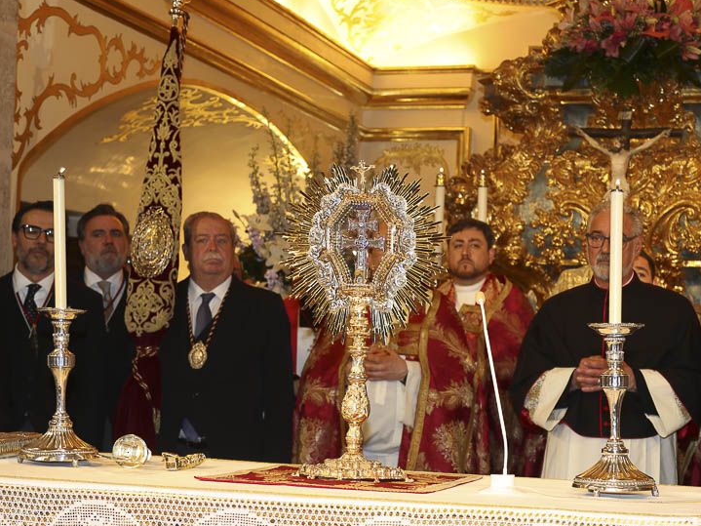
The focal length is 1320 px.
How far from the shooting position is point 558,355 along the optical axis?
15.6 ft

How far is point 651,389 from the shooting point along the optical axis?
4387 mm

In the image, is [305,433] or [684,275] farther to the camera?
[684,275]

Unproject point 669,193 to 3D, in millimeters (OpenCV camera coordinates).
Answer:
(1782, -389, 7320)

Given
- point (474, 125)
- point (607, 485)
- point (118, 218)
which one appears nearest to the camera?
point (607, 485)

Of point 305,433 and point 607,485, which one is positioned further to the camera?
point 305,433

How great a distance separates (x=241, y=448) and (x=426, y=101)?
7.74 metres

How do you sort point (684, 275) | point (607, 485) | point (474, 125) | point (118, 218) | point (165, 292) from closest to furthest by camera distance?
point (607, 485) → point (165, 292) → point (118, 218) → point (684, 275) → point (474, 125)

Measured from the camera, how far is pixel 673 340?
464 centimetres

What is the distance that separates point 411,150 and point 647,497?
9.11 m

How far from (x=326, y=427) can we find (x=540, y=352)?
3.35 ft

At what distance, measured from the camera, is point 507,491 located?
3.17 meters

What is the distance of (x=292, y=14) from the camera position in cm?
1035

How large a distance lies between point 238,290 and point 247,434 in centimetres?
54

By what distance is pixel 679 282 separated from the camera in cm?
734

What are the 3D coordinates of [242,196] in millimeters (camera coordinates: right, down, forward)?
(-849, -521, 10533)

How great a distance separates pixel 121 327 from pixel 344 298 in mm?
2163

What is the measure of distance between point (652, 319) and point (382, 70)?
7797 mm

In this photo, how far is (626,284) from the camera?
15.7 ft

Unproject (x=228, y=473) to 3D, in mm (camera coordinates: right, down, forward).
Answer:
(-318, 550, 3474)

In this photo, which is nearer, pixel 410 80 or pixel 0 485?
pixel 0 485

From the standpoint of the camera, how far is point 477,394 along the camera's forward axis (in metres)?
5.36

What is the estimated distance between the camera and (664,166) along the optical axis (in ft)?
24.1
